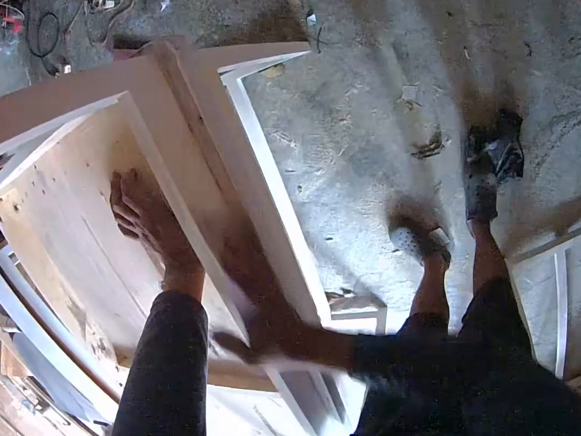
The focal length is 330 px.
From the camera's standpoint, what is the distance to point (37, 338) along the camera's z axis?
3.183 ft

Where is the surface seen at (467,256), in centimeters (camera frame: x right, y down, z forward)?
(70.0, 14.5, 116.5)

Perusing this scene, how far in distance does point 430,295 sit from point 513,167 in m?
0.531

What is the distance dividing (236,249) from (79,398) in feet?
4.564

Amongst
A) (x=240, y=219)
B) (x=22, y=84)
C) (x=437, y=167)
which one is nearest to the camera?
(x=240, y=219)

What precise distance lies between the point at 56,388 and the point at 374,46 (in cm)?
200.6

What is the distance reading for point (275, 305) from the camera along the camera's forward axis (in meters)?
0.396

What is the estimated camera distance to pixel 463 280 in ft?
3.992

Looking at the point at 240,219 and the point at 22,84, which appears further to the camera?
the point at 22,84

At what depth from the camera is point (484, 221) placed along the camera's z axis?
3.335 feet

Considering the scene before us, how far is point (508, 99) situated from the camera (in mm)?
893

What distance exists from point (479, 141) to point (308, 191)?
2.161 feet

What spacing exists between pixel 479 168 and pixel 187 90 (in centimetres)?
100.1

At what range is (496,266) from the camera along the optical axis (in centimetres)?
83.7

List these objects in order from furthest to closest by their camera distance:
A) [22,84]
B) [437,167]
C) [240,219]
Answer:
[22,84] > [437,167] > [240,219]

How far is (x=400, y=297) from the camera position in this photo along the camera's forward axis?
136.4 centimetres

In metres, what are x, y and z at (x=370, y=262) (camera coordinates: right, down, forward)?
(0.330, 0.181, 1.332)

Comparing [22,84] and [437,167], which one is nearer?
[437,167]

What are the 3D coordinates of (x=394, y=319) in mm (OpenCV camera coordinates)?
(456, 431, 1333)

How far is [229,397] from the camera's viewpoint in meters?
0.678

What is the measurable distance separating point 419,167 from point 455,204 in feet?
0.646

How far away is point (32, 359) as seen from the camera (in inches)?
43.66
